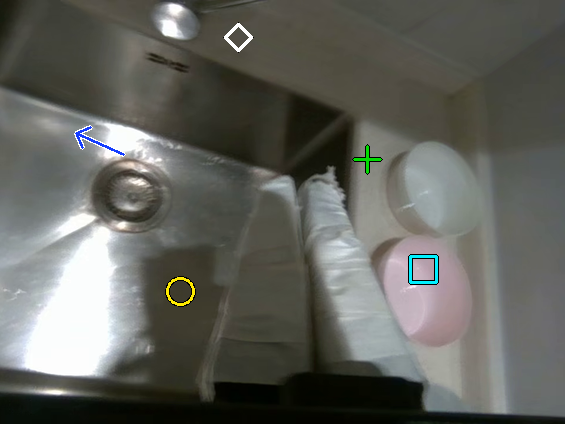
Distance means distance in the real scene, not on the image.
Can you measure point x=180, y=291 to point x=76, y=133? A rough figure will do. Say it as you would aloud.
Two hundred ninety millimetres.
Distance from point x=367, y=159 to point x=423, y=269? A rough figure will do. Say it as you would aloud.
One hundred fifty-seven millimetres.
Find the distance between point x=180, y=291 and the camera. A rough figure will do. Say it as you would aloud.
Five hundred fifty-five millimetres.
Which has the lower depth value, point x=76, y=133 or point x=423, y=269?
Point x=423, y=269.
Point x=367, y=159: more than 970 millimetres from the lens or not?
No.
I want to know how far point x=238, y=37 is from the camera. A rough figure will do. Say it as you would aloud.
Four hundred eighty-three millimetres.
